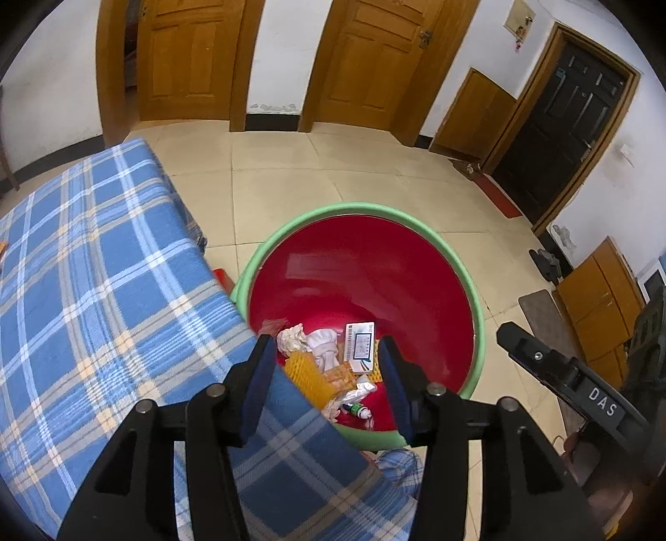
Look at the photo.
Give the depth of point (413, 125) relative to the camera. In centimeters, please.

That's 172.2 cm.

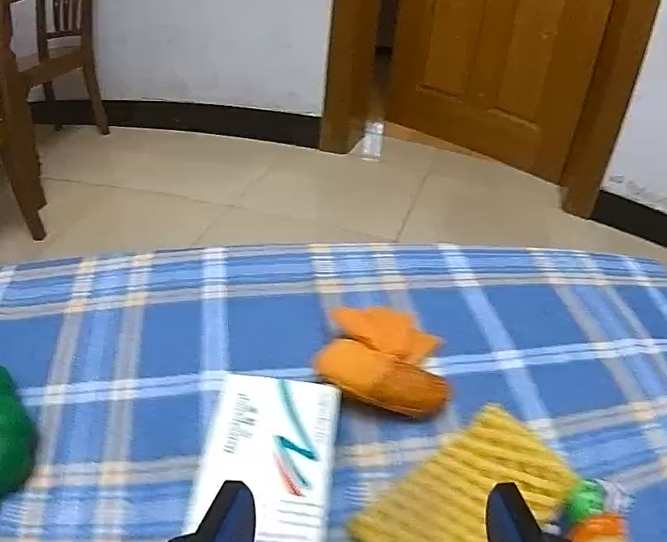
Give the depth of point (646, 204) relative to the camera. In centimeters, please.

That's 146.7 cm.

